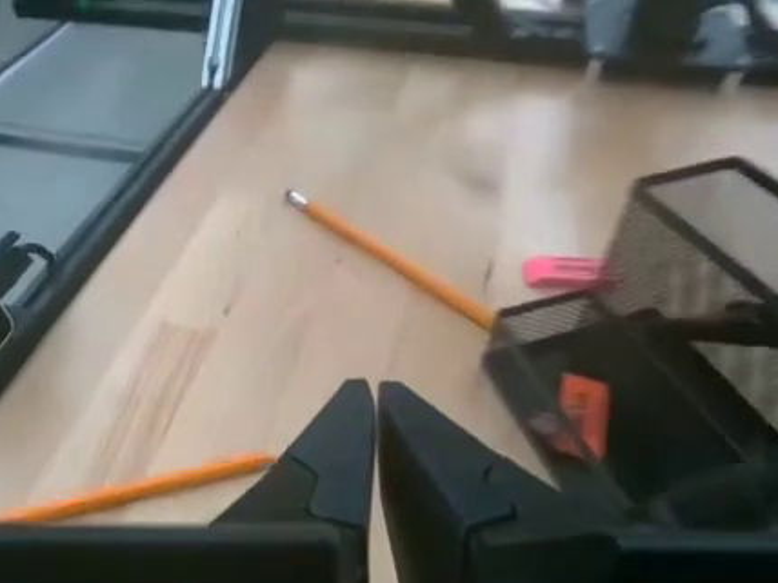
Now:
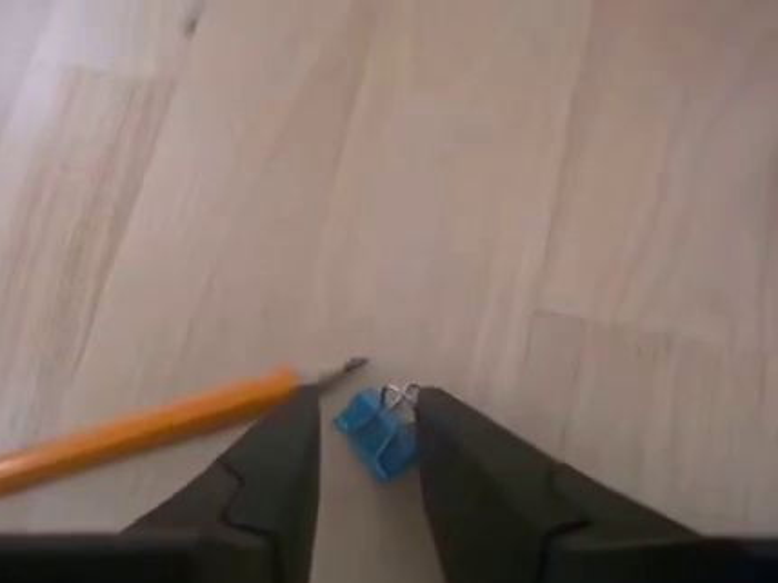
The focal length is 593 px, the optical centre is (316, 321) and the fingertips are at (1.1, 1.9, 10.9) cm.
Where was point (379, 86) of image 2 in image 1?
[310, 348]
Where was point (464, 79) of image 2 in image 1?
[346, 349]
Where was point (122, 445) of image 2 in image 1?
[183, 481]
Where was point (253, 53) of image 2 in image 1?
[255, 326]
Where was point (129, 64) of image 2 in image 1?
[194, 324]
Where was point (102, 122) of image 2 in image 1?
[178, 347]
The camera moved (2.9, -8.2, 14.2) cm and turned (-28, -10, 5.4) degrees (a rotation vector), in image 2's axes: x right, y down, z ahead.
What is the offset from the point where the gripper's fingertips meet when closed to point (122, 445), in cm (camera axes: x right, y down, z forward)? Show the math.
Match in image 1: (183, 481)
Lens distortion: small
Corrected for the turn = (183, 481) rotated by (28, 10, -5.4) degrees = (293, 191)
Parallax in y = 191 - 445 = -254 px
Pixels from centre = 191 - 321 = -130 px
Depth = (focal length × move down - pixels from centre × move ahead) / parallax = (593 × (-8.2) - (-130) × 14.2) / (-254) = (-4862.6 - (-1846)) / (-254) = -3016.6 / (-254) = 11.9 cm
Right of the camera = (x - centre x) × depth / focal length = (122 - 316) × 11.9 / 593 = -3.9 cm
Down from the camera = (y - centre y) × depth / focal length = (445 - 321) × 11.9 / 593 = 2.5 cm
Offset = (right, down, depth) - fingertips = (-3.9, 2.5, 11.9) - (1.1, 1.9, 10.9) = (-5.0, 0.6, 1.0) cm
Between the fingers? maybe
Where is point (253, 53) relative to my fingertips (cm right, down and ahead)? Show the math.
Match in image 1: (255, 326)
Lens distortion: small
Corrected for the turn = (255, 326) rotated by (28, 10, -5.4) degrees = (345, 14)
Parallax in x = 345 - 253 = 92 px
Pixels from centre = 345 - 316 = 29 px
Depth = (focal length × move right - pixels from centre × move ahead) / parallax = (593 × 2.9 - 29 × 14.2) / 92 = (1719.7 - 411.8) / 92 = 1307.9 / 92 = 14.2 cm
Right of the camera = (x - centre x) × depth / focal length = (253 - 316) × 14.2 / 593 = -1.5 cm
Down from the camera = (y - centre y) × depth / focal length = (53 - 321) × 14.2 / 593 = -6.4 cm
Offset = (right, down, depth) - fingertips = (-1.5, -6.4, 14.2) - (1.1, 1.9, 10.9) = (-2.6, -8.3, 3.3) cm
Between the fingers? no
